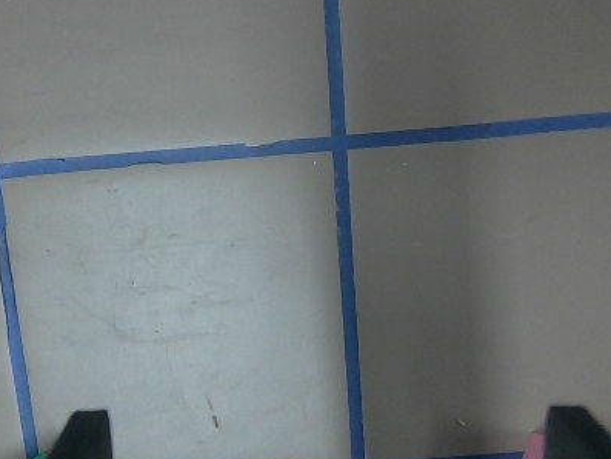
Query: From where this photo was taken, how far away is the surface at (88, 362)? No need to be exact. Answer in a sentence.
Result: I'd say 20in.
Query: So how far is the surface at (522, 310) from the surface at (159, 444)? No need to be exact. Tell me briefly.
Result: roughly 11in
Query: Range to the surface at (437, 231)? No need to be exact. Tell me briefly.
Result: Close to 20in.
